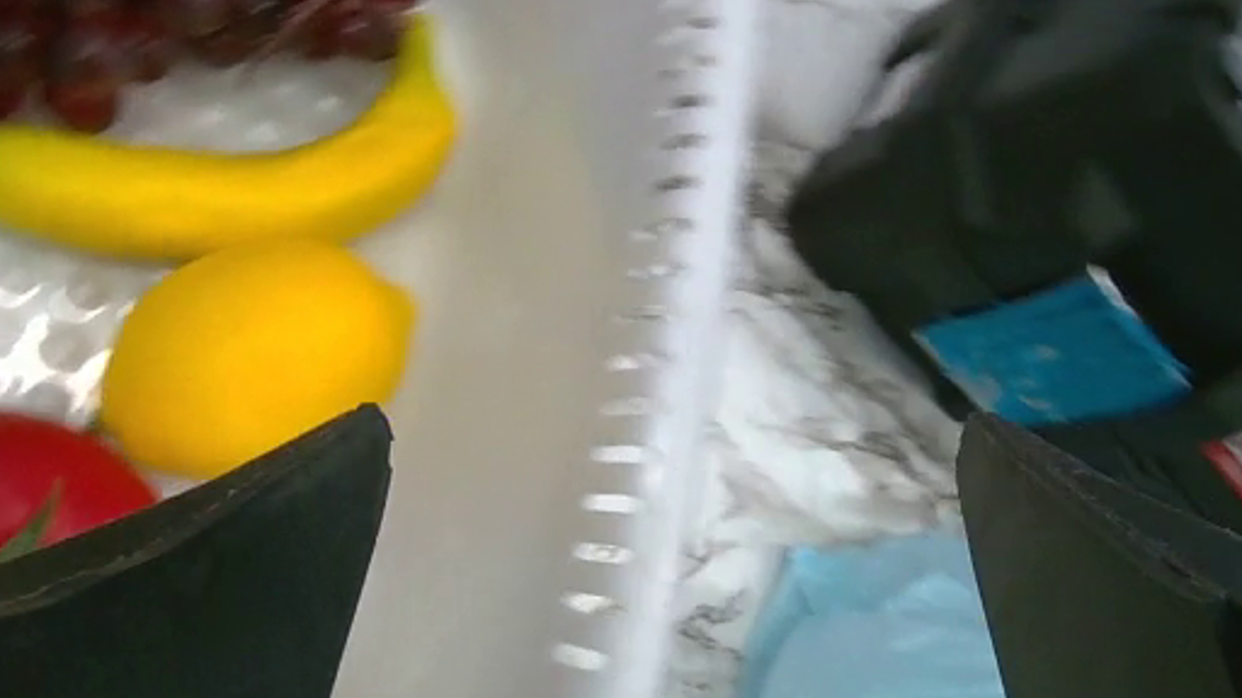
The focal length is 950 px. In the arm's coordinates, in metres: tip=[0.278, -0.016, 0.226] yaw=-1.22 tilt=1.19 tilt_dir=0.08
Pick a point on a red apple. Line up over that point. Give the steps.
Red apple: at (3, 488)
Where the gripper would land: (344, 490)
Gap right in the image ≈ -0.092 m
Gap up in the image ≈ -0.004 m
Image right, in the arm's axes = (cos(yaw), sin(yaw)) = (cos(-1.22), sin(-1.22)) = (0.344, -0.939)
Image up, in the arm's axes = (-sin(yaw), cos(yaw)) = (0.939, 0.344)
Move = gap right × image right + gap up × image up = -0.092 × (0.344, -0.939) + (-0.004) × (0.939, 0.344) = (-0.035, 0.085) m
Goal = tip + move = (0.278, -0.016) + (-0.035, 0.085) = (0.243, 0.069) m
Distance to move = √((-0.035)² + 0.085²) = 0.092 m
Lined up before moving (within 0.02 m)? 0.092 ≥ 0.02, so no
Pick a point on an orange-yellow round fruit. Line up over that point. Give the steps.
Orange-yellow round fruit: at (251, 355)
Where the gripper would land: (344, 490)
Gap right in the image ≈ -0.039 m
Gap up in the image ≈ 0.035 m
Image right, in the arm's axes = (cos(yaw), sin(yaw)) = (cos(-1.22), sin(-1.22)) = (0.344, -0.939)
Image up, in the arm's axes = (-sin(yaw), cos(yaw)) = (0.939, 0.344)
Move = gap right × image right + gap up × image up = -0.039 × (0.344, -0.939) + 0.035 × (0.939, 0.344) = (0.019, 0.049) m
Goal = tip + move = (0.278, -0.016) + (0.019, 0.049) = (0.297, 0.033) m
Distance to move = √(0.019² + 0.049²) = 0.053 m
Lined up before moving (within 0.02 m)? 0.053 ≥ 0.02, so no
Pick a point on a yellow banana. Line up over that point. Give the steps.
Yellow banana: at (197, 190)
Where the gripper would land: (344, 490)
Gap right in the image ≈ -0.058 m
Gap up in the image ≈ 0.084 m
Image right, in the arm's axes = (cos(yaw), sin(yaw)) = (cos(-1.22), sin(-1.22)) = (0.344, -0.939)
Image up, in the arm's axes = (-sin(yaw), cos(yaw)) = (0.939, 0.344)
Move = gap right × image right + gap up × image up = -0.058 × (0.344, -0.939) + 0.084 × (0.939, 0.344) = (0.059, 0.083) m
Goal = tip + move = (0.278, -0.016) + (0.059, 0.083) = (0.337, 0.067) m
Distance to move = √(0.059² + 0.083²) = 0.102 m
Lined up before moving (within 0.02 m)? 0.102 ≥ 0.02, so no
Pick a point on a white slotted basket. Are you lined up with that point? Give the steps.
White slotted basket: at (622, 209)
Where the gripper would land: (344, 490)
Gap right in the image ≈ 0.042 m
Gap up in the image ≈ 0.074 m
Image right, in the arm's axes = (cos(yaw), sin(yaw)) = (cos(-1.22), sin(-1.22)) = (0.344, -0.939)
Image up, in the arm's axes = (-sin(yaw), cos(yaw)) = (0.939, 0.344)
Move = gap right × image right + gap up × image up = 0.042 × (0.344, -0.939) + 0.074 × (0.939, 0.344) = (0.084, -0.014) m
Goal = tip + move = (0.278, -0.016) + (0.084, -0.014) = (0.362, -0.030) m
Distance to move = √(0.084² + (-0.014)²) = 0.085 m
Lined up (within 0.02 m)? 0.085 ≥ 0.02, so no
